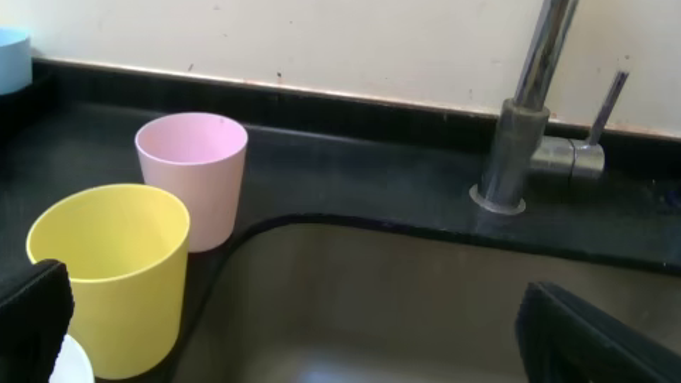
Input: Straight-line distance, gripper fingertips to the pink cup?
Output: 20.7 cm
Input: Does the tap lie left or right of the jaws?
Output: right
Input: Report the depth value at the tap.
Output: 34.1 cm
